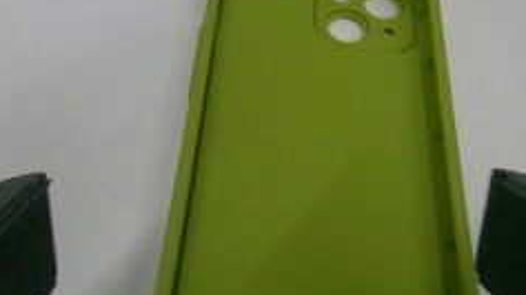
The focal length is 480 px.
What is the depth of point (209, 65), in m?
0.153
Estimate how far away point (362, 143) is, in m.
0.145
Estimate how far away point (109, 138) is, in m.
0.146
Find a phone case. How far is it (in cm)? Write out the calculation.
Pixel: (322, 220)
Edges: (176, 184), (460, 184)
Size in pixels = 460 − 176 = 284 px
True size ≈ 7.6 cm
Depth = focal length × true size / size in pixels = 480 × 7.6 / 284 = 12.8 cm
